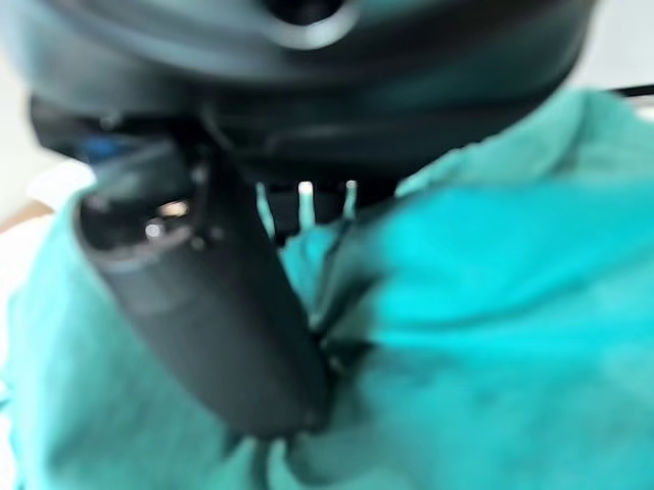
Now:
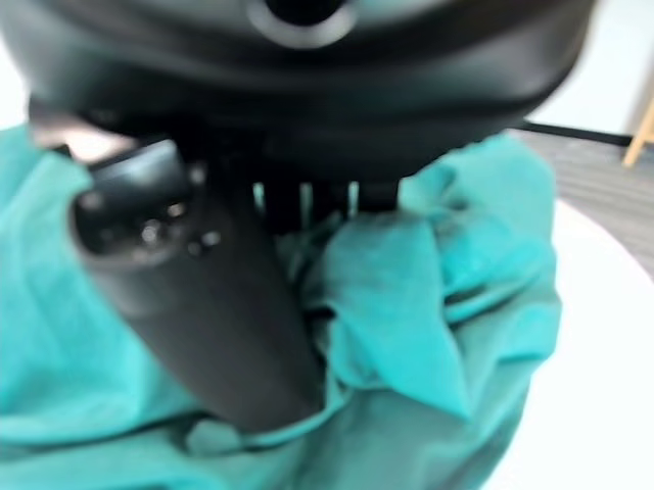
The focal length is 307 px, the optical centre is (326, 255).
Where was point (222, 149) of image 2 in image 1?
on the gripper
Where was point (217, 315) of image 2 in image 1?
on the gripper
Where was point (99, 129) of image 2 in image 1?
moved
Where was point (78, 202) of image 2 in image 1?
on the gripper
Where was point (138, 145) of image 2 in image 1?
on the gripper
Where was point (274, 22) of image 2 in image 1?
moved
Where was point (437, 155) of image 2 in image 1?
on the gripper
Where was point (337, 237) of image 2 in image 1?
moved
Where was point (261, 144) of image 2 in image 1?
on the gripper
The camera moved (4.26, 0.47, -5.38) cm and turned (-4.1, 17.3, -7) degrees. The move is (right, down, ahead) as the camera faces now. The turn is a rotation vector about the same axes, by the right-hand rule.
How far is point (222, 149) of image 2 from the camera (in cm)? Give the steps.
Same point in image 1: it moves with the camera, so can't triangulate
Depth by eye ≈ 6.0 cm
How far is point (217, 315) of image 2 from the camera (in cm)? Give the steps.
Same point in image 1: it moves with the camera, so can't triangulate
Depth by eye ≈ 6.2 cm
